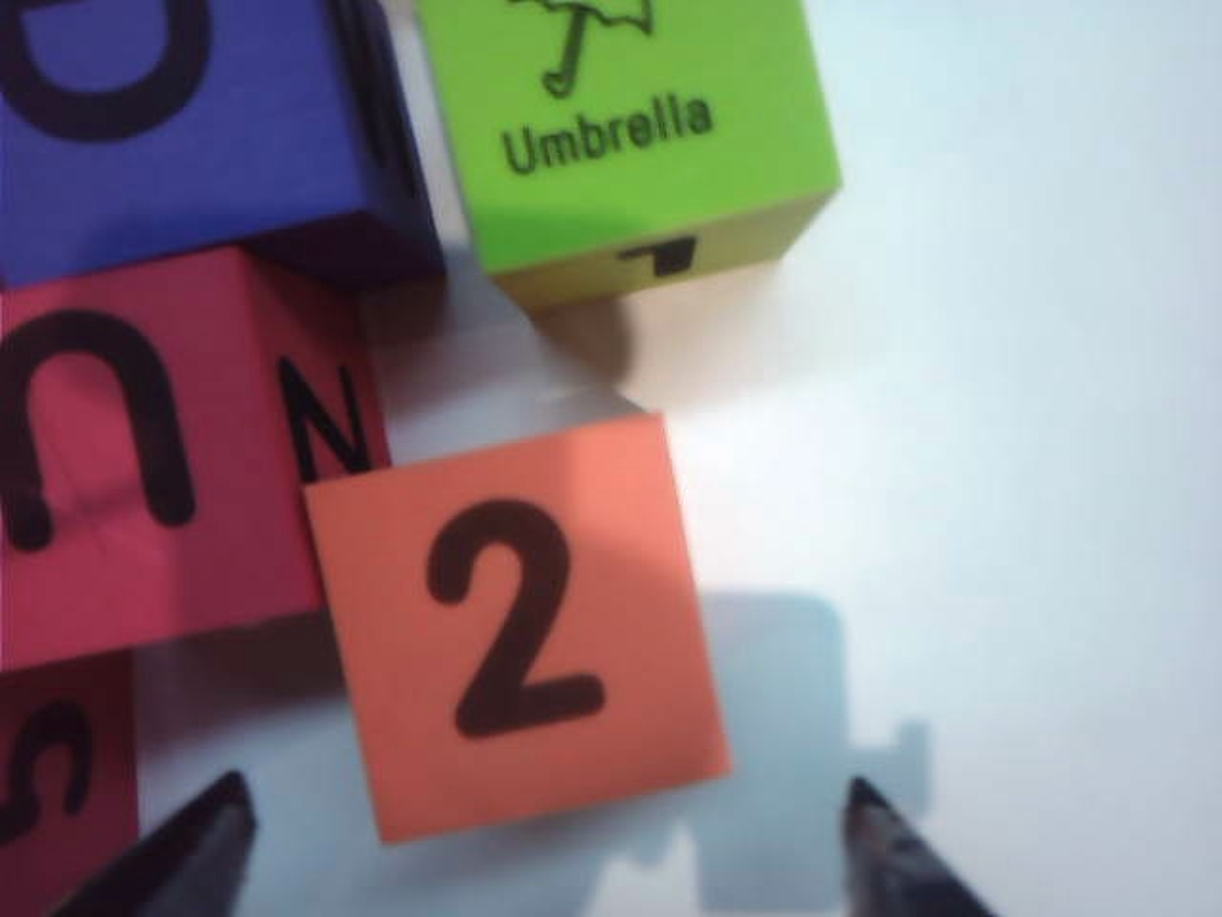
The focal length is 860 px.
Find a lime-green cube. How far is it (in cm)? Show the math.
Pixel: (631, 144)
Edges: (450, 160), (819, 79)
Apparent size = √((819 − 450)² + (160 − 79)²) = 378 px
Real size ≈ 5.0 cm
Depth = focal length × real size / apparent size = 860 × 5.0 / 378 = 11.4 cm
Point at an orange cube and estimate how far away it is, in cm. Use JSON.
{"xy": [518, 627], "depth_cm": 11.7}
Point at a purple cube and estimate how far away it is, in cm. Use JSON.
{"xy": [182, 125], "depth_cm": 11.5}
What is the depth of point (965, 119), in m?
0.16
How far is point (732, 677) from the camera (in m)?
0.17
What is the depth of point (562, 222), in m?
0.12
